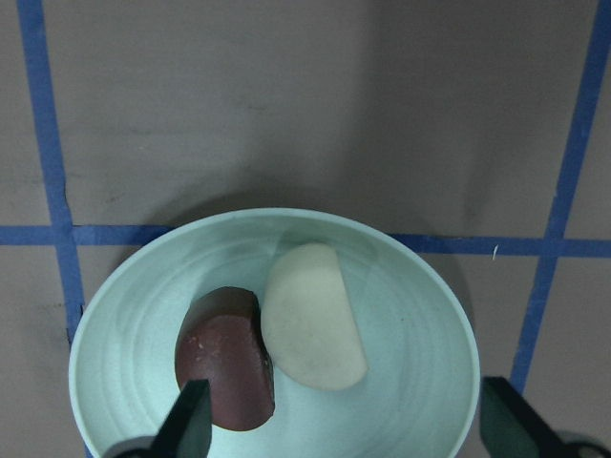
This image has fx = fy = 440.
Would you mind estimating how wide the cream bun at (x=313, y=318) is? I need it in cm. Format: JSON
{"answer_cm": 3.9}
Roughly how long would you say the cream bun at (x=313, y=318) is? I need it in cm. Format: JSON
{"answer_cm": 6.4}
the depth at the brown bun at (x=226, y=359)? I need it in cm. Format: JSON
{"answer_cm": 18.9}
